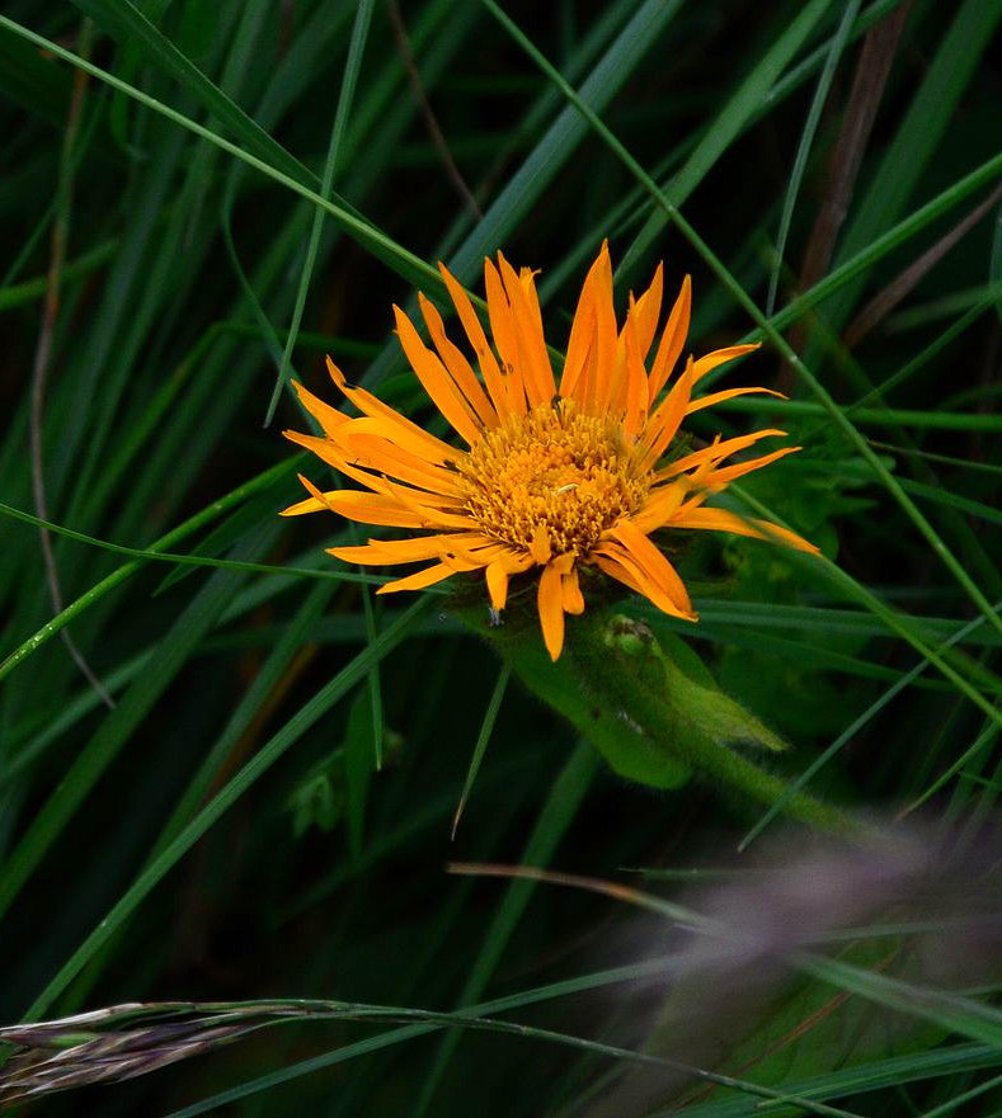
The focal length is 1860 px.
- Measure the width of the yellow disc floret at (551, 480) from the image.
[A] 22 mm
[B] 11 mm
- [A] 22 mm
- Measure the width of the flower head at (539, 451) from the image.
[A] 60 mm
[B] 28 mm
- [A] 60 mm
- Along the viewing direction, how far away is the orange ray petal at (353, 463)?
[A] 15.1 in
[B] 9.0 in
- [B] 9.0 in
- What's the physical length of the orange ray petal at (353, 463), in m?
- 0.023 m
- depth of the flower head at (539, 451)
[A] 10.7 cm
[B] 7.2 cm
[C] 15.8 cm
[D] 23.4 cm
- [D] 23.4 cm
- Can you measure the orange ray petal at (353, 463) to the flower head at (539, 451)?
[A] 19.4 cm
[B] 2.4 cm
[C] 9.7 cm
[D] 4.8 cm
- [B] 2.4 cm
